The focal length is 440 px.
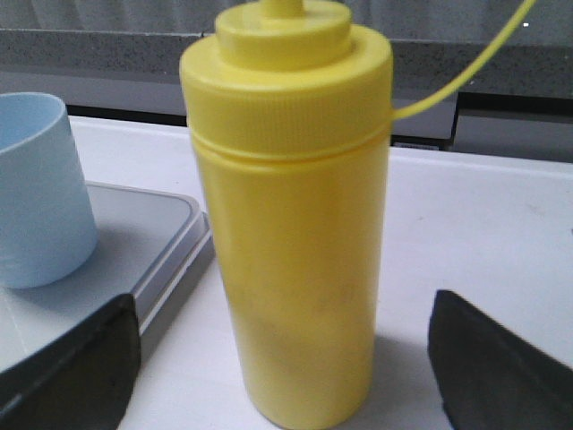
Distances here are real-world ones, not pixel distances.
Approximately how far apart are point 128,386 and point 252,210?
0.054 metres

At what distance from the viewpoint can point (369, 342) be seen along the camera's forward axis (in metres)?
0.182

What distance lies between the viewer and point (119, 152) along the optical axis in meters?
0.444

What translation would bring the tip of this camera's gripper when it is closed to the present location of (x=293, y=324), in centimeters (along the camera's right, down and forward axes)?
(0.0, 0.9, 3.4)

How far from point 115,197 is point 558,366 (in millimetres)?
288

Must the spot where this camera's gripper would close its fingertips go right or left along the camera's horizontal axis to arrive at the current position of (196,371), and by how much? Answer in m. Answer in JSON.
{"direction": "left", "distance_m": 0.048}

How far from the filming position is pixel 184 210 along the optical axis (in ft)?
0.925

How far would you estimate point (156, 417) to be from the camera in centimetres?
20.8

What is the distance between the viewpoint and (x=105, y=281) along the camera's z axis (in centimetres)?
23.9

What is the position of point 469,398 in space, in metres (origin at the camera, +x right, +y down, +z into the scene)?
(0.040, 0.041, 0.095)

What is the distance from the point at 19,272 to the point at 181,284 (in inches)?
3.48

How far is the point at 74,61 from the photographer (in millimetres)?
474

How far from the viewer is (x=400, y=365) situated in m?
0.221

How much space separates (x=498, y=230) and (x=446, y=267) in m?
0.053

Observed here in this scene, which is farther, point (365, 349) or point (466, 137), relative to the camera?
point (466, 137)

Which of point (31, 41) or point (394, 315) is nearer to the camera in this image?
point (394, 315)

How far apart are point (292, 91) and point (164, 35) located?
1.185ft

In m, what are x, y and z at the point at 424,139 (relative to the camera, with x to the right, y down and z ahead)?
(0.128, -0.059, 0.401)

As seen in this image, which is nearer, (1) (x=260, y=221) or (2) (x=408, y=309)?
(1) (x=260, y=221)

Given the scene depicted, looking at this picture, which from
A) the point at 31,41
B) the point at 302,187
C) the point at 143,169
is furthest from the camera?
the point at 31,41

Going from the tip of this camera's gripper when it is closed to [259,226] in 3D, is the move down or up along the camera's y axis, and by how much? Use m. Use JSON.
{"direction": "up", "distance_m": 0.026}

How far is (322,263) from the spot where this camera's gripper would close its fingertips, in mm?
25

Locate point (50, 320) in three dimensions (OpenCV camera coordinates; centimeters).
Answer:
(-11.6, 5.8, 22.2)

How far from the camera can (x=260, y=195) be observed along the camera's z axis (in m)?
0.120

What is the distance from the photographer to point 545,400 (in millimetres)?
69

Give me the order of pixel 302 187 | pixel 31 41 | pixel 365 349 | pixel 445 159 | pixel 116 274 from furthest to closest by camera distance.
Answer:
pixel 31 41 → pixel 445 159 → pixel 116 274 → pixel 365 349 → pixel 302 187

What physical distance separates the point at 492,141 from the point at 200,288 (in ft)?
0.901
